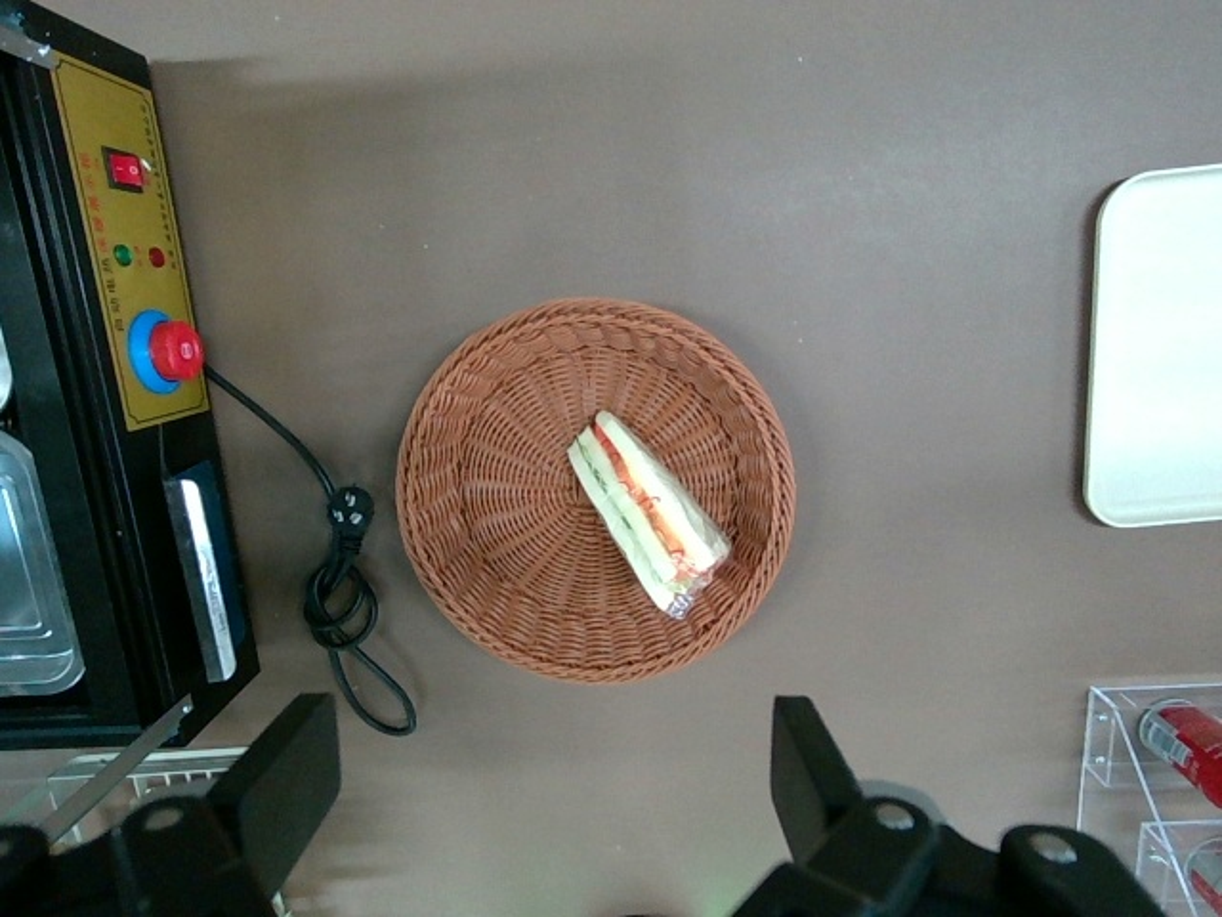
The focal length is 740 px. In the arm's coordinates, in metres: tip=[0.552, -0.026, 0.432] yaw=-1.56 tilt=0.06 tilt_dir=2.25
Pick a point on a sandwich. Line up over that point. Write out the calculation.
Sandwich: pixel (648, 512)
Spot straight below the gripper: (621, 435)
Error right in the picture ~ 0.018 m
Error up in the picture ~ -0.047 m
Picture right, in the arm's axes = (cos(yaw), sin(yaw)) = (cos(-1.56), sin(-1.56)) = (0.011, -1.000)
Picture up, in the arm's axes = (-sin(yaw), cos(yaw)) = (1.000, 0.011)
Move = error right * picture right + error up * picture up = 0.018 * (0.011, -1.000) + (-0.047) * (1.000, 0.011) = (-0.047, -0.019) m
Target = tip + move = (0.552, -0.026) + (-0.047, -0.019) = (0.505, -0.045) m
Distance to move = sqrt((-0.047)**2 + (-0.019)**2) = 0.051 m
Already lined up (within 0.02 m)? 0.051 >= 0.02, so no
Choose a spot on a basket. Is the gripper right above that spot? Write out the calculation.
Basket: pixel (476, 497)
Spot straight below the gripper: (621, 435)
Error right in the picture ~ -0.118 m
Error up in the picture ~ -0.056 m
Picture right, in the arm's axes = (cos(yaw), sin(yaw)) = (cos(-1.56), sin(-1.56)) = (0.011, -1.000)
Picture up, in the arm's axes = (-sin(yaw), cos(yaw)) = (1.000, 0.011)
Move = error right * picture right + error up * picture up = -0.118 * (0.011, -1.000) + (-0.056) * (1.000, 0.011) = (-0.057, 0.117) m
Target = tip + move = (0.552, -0.026) + (-0.057, 0.117) = (0.495, 0.091) m
Distance to move = sqrt((-0.057)**2 + 0.117**2) = 0.130 m
Lined up (within 0.02 m)? 0.130 >= 0.02, so no
